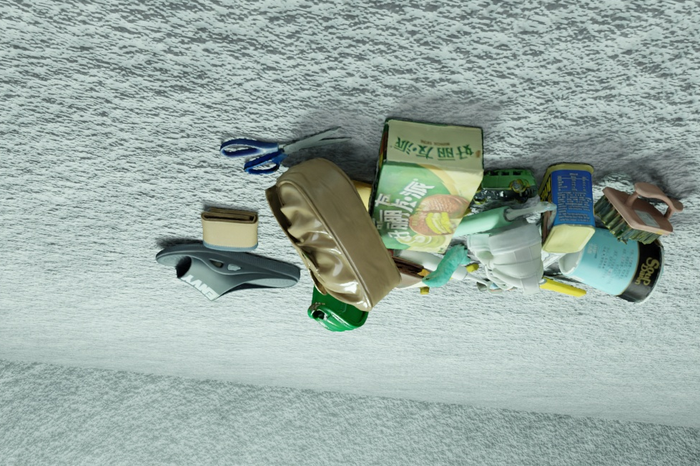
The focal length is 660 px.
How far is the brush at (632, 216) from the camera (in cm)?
83.5
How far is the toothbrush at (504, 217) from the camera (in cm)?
86.7
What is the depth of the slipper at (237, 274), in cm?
120.4
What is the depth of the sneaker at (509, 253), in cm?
89.1
